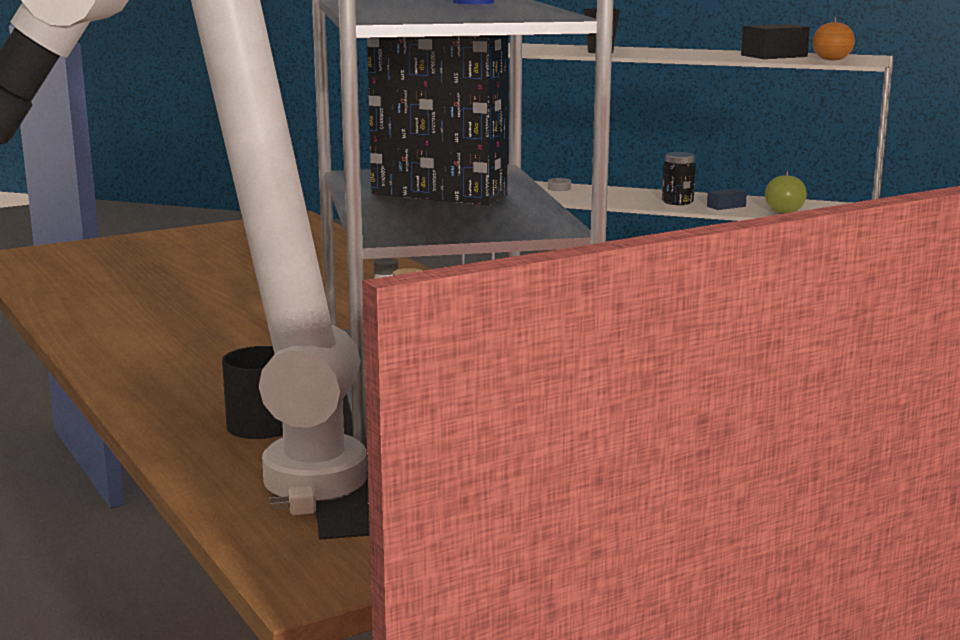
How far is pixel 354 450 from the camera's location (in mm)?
1311

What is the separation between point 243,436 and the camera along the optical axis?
56.47 inches

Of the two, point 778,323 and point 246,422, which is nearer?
point 778,323

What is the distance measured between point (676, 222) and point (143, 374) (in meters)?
3.428

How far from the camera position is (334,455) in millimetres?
1291

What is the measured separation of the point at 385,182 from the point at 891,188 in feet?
11.152

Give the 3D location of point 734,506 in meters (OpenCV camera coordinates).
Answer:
(0.192, 0.140, 0.953)

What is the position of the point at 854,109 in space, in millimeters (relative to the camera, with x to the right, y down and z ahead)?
(1329, -747, 4491)

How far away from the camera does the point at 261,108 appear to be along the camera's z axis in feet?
3.881

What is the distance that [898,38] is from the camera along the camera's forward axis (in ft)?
14.355

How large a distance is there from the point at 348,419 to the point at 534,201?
0.340 metres

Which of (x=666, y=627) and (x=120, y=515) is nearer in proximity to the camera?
(x=666, y=627)

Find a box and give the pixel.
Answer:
(439, 117)

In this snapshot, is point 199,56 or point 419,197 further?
point 199,56

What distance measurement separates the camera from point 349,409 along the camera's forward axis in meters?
1.505

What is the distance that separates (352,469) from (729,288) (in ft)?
1.725

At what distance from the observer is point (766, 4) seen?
4482 millimetres

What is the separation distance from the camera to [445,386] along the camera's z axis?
0.788 m
